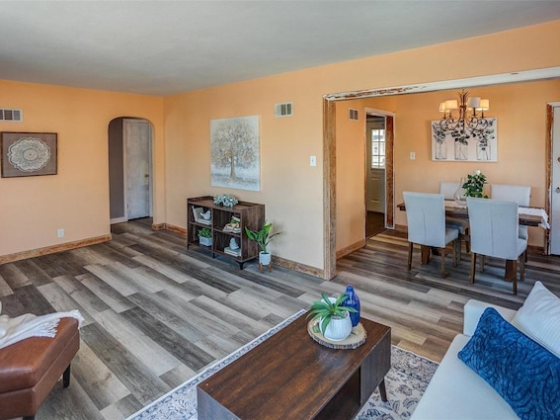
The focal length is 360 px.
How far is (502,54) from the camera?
2805mm

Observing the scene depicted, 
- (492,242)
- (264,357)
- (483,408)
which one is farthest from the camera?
(492,242)

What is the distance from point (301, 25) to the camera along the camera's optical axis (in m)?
2.68

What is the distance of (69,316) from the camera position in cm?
227

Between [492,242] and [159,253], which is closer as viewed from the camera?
[492,242]

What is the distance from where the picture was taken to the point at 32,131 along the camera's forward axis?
4.93 m

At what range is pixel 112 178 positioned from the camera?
730 cm

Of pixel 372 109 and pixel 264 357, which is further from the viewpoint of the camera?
pixel 372 109

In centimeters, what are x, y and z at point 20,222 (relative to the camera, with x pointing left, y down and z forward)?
(356, 18, 497)

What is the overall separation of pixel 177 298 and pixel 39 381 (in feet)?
5.95

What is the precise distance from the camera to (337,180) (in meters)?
4.98

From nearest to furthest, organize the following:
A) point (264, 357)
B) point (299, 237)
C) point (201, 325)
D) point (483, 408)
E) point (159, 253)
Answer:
1. point (483, 408)
2. point (264, 357)
3. point (201, 325)
4. point (299, 237)
5. point (159, 253)

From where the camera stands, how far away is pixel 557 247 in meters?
4.81

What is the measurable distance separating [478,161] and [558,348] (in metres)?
4.51

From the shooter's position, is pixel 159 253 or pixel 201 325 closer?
pixel 201 325

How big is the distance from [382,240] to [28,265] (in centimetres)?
510

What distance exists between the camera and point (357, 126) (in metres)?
5.24

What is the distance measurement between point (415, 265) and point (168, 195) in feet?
14.4

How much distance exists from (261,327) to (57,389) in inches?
57.5

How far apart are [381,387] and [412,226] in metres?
2.52

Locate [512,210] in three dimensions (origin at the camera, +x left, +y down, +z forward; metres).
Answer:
(-2.29, 0.01, 3.48)

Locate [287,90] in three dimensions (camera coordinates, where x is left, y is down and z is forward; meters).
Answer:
(-0.10, -1.44, 4.30)

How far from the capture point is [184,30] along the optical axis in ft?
9.13
